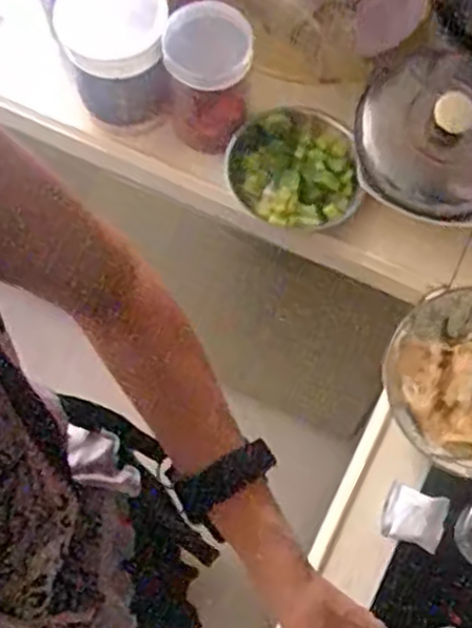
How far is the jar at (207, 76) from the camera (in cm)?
69.3
